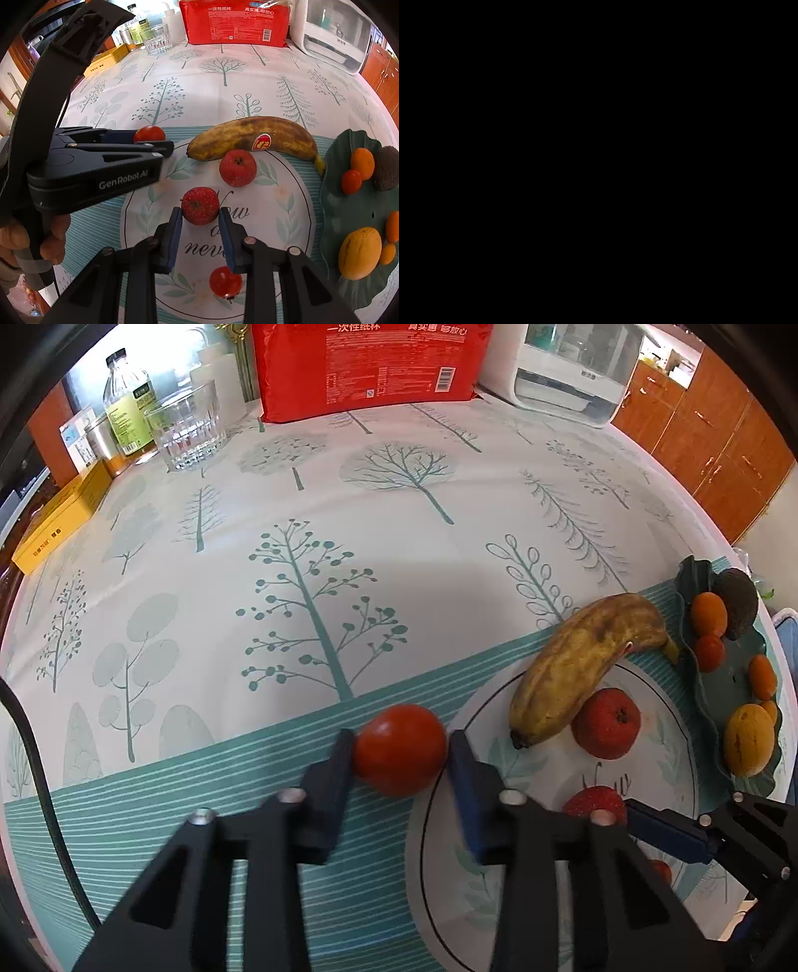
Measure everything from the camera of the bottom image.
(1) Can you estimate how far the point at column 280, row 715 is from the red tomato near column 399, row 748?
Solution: 6.1 cm
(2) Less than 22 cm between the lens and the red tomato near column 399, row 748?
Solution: yep
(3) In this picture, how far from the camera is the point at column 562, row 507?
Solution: 20.8 cm
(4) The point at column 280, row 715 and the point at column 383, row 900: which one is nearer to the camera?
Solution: the point at column 383, row 900
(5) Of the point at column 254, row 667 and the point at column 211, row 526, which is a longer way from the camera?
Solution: the point at column 211, row 526
